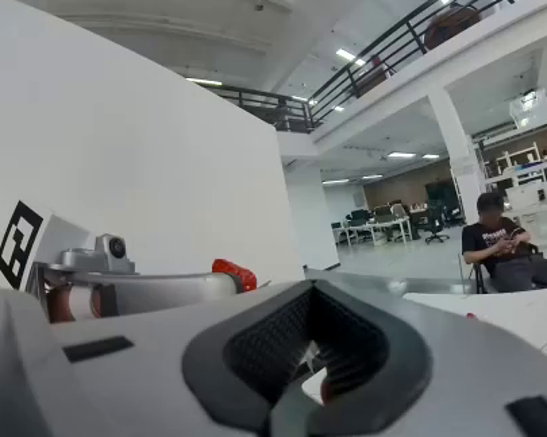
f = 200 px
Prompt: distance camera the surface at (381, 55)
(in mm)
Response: 2560 millimetres

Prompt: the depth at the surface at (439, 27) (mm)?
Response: 1355 millimetres

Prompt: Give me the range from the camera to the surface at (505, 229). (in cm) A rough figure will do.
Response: 90 centimetres

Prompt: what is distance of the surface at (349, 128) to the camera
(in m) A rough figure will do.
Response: 2.87 metres

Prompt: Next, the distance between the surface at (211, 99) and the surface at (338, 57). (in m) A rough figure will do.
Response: 5.20 metres

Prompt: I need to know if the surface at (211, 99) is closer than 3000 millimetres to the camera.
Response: yes

